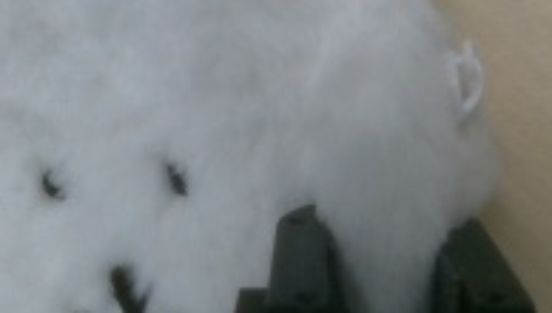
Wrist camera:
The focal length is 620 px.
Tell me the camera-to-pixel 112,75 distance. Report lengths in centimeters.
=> 11.8 cm.
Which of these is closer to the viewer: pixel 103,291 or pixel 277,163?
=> Pixel 277,163.
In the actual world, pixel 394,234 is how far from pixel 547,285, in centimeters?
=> 3.7 cm.
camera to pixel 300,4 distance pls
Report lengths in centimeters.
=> 10.0 cm.
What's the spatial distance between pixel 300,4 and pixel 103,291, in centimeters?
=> 6.8 cm.
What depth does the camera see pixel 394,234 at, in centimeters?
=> 9.0 cm.
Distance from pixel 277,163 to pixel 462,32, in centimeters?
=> 3.6 cm.
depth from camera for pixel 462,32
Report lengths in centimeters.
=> 9.7 cm.
